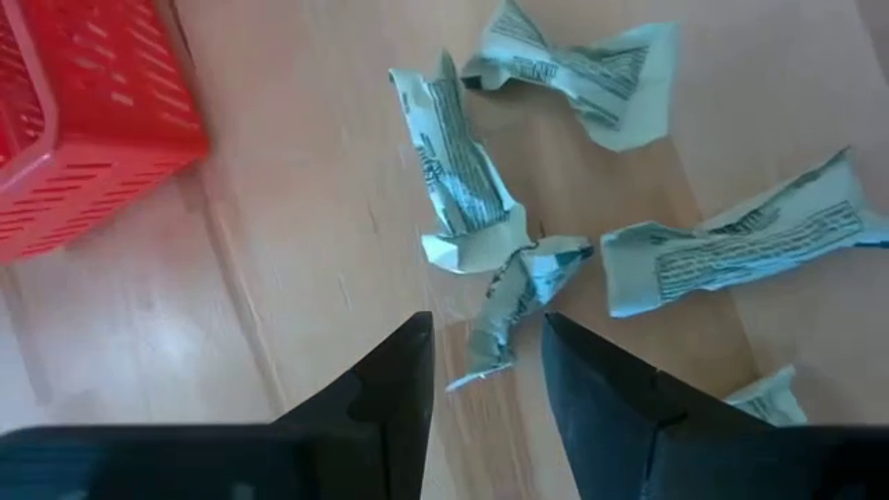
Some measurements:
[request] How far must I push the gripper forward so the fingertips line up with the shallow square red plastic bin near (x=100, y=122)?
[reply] approx. 1.5 centimeters
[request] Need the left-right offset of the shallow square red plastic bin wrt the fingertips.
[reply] 9.4 centimeters to the left
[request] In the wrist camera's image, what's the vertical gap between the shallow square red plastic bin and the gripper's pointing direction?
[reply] 4.8 centimeters up
